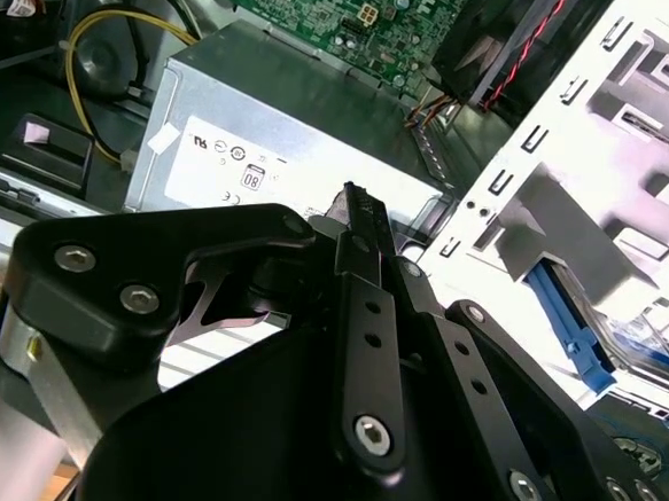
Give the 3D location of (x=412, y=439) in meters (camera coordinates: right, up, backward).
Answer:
(0.013, -0.031, -0.074)

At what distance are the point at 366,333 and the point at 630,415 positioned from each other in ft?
7.436

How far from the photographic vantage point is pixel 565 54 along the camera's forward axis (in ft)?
0.552

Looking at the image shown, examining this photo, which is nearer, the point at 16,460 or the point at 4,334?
the point at 4,334

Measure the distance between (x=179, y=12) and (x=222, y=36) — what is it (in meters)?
0.069

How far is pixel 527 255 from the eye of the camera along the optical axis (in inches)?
14.85

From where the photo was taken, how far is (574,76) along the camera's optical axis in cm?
16.9

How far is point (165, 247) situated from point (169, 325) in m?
0.020

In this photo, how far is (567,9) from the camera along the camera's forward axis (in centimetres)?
16.6

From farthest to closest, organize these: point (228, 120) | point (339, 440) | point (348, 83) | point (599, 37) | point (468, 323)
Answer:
point (348, 83)
point (228, 120)
point (599, 37)
point (468, 323)
point (339, 440)

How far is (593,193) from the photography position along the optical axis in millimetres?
376

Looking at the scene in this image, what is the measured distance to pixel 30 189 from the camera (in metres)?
0.203

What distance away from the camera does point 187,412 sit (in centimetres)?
6.4

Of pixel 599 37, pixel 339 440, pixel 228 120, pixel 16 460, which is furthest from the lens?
pixel 16 460

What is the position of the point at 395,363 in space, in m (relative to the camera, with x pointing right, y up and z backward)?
(0.011, -0.020, -0.079)

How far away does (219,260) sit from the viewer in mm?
96

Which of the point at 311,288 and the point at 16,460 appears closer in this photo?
the point at 311,288

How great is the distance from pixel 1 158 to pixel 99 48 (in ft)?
0.503

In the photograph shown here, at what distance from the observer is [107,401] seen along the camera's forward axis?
6.6 centimetres

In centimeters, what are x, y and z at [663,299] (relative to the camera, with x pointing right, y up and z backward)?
(32.1, -4.8, -44.6)

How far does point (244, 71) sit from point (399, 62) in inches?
5.45

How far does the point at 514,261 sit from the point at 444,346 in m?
0.326
